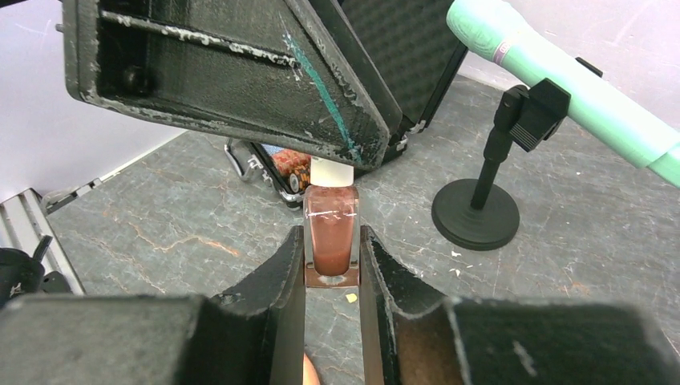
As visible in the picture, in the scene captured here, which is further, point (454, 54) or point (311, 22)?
point (454, 54)

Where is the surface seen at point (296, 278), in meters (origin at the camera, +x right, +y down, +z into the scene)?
(-0.011, 0.022, 0.092)

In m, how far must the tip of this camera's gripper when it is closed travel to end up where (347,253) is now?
0.030

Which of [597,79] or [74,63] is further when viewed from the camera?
[597,79]

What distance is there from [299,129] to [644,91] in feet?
2.095

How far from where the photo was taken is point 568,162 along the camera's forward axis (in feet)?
1.664

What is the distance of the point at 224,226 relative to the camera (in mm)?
488

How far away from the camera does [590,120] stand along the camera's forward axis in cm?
25.6

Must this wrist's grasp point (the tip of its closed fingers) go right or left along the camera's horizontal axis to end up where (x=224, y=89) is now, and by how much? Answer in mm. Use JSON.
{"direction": "left", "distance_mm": 31}

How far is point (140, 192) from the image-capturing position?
546 millimetres

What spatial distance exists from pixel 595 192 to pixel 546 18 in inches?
11.42

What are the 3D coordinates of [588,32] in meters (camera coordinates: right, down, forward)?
(0.380, -0.244, 0.520)

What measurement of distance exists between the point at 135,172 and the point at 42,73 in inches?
7.40

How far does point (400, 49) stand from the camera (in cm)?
53.8

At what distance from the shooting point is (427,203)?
0.483 m

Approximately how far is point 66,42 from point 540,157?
0.571m

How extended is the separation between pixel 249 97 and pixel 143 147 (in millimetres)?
678

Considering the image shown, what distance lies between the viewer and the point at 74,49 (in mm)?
87

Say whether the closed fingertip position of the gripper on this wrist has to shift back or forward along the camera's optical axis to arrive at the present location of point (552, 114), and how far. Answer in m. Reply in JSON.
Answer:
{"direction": "forward", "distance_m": 0.134}

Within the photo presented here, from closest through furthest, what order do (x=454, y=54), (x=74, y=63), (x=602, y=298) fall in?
(x=74, y=63) < (x=602, y=298) < (x=454, y=54)

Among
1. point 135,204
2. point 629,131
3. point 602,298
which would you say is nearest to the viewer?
point 629,131

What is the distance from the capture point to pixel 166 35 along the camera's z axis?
9.3 centimetres

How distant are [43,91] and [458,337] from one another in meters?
0.691

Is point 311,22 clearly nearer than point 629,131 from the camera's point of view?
Yes

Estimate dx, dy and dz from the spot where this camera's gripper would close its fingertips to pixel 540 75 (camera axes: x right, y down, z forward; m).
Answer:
(0.161, -0.110, 0.122)

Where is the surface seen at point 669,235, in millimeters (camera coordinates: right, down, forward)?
(402, 51, 418)

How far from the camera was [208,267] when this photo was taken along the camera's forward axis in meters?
0.446
